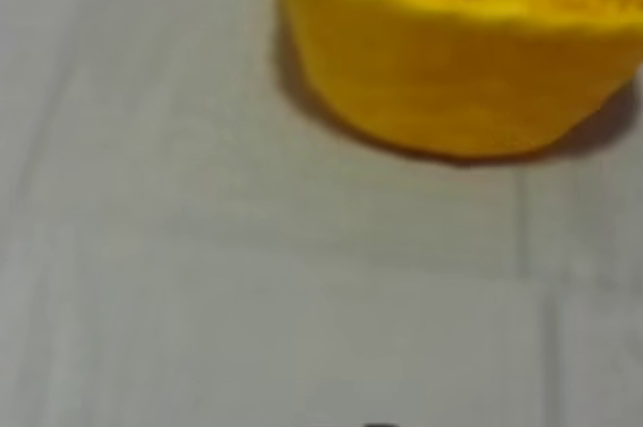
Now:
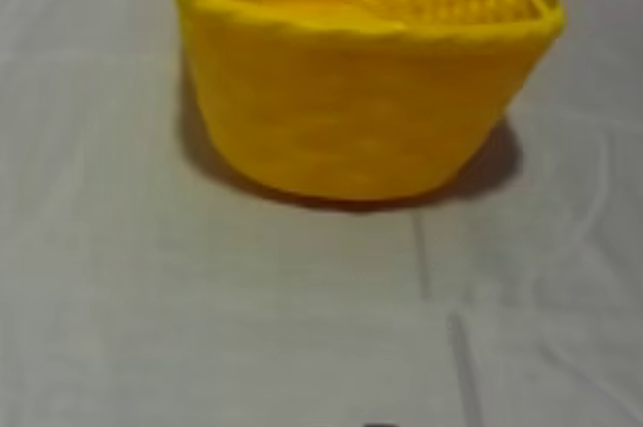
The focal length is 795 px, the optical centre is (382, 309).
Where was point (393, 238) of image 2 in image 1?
[493, 201]
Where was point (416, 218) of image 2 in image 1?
[520, 177]
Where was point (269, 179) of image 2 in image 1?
[368, 128]
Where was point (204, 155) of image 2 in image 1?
[300, 91]
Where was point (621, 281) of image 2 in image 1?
out of view
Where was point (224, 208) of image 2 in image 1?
[319, 154]
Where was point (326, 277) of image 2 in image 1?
[419, 244]
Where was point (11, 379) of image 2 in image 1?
[90, 345]
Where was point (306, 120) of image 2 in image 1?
[411, 85]
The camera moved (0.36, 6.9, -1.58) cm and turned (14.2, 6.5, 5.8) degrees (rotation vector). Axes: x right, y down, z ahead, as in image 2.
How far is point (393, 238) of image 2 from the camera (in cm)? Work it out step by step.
In image 1: (493, 201)
Lens distortion: small
Corrected for the turn = (493, 201) rotated by (-14.2, -6.5, -5.8) degrees = (400, 393)
Shift in y = 393 − 238 = 155 px
Pixels from centre = 393 − 309 = 84 px
Depth = (focal length × move down − pixels from centre × move ahead) / shift = (795 × 6.9 − 84 × (-1.58)) / 155 = (5485.5 − (-132.72)) / 155 = 5618.22 / 155 = 36.2 cm
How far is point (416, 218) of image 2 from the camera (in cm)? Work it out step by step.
In image 1: (520, 177)
Lens distortion: small
Corrected for the turn = (520, 177) rotated by (-14.2, -6.5, -5.8) degrees = (423, 367)
Shift in y = 367 − 218 = 149 px
Pixels from centre = 367 − 309 = 58 px
Depth = (focal length × move down − pixels from centre × move ahead) / shift = (795 × 6.9 − 58 × (-1.58)) / 149 = (5485.5 − (-91.64)) / 149 = 5577.14 / 149 = 37.4 cm
